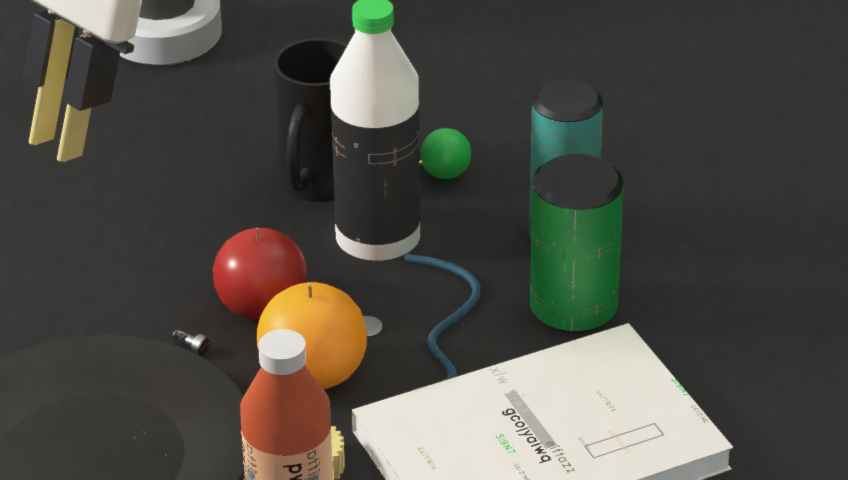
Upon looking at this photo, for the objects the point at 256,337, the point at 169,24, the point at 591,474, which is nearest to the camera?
the point at 591,474

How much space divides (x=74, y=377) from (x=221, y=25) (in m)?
0.477

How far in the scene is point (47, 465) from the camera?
186.8 cm

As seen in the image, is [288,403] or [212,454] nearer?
[288,403]

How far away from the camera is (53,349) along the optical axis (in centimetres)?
194.6

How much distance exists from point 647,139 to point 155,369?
48.4cm

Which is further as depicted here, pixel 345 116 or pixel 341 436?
pixel 345 116

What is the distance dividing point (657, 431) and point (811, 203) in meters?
0.327

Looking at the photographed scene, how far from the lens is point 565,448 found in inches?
72.91

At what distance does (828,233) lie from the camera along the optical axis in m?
2.079

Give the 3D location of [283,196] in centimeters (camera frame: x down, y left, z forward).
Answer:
(-3.5, 11.2, 212.4)

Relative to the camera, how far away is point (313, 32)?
2313 mm

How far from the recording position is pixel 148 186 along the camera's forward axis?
2.136m

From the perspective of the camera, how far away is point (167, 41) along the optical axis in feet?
7.400

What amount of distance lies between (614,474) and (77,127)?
0.449 meters

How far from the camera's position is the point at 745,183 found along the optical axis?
2133 mm

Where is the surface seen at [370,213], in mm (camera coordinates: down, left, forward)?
(-20, 41, 2030)
